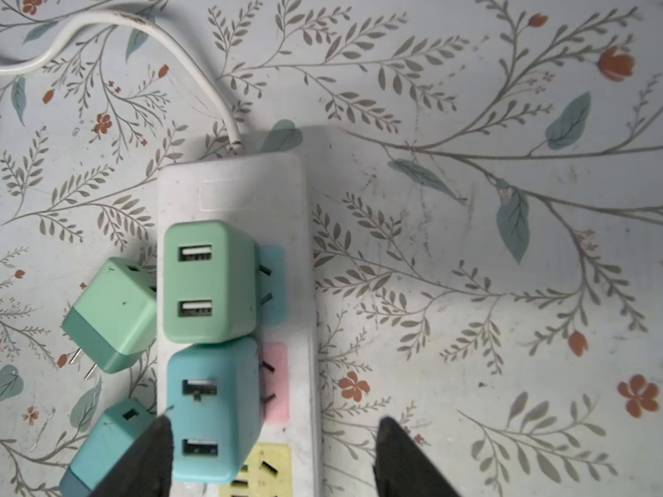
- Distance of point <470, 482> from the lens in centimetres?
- Depth: 17.7 centimeters.
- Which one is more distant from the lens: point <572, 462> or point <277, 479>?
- It's point <572, 462>.
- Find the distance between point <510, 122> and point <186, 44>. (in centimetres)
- It's about 19.2 centimeters.
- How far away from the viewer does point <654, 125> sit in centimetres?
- Point <654, 125> sits about 19.1 centimeters away.
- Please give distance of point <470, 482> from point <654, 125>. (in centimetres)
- Roughly 18.5 centimeters in a straight line.
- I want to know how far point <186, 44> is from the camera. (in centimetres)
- Estimated at 19.6 centimeters.
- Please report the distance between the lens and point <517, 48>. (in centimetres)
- 19.5 centimeters or so.
